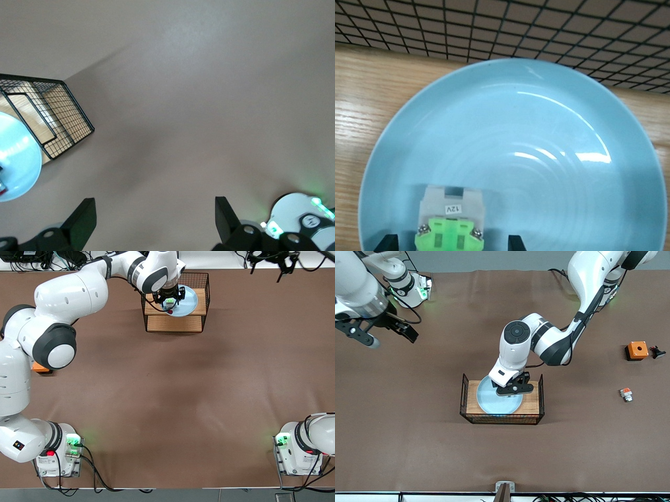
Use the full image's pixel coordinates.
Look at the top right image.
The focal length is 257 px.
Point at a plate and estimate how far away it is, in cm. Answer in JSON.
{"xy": [552, 168], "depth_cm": 16.7}
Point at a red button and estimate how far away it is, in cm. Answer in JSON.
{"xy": [449, 244], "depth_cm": 13.9}
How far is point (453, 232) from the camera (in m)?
0.140
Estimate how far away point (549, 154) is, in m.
0.165
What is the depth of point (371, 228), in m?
0.149
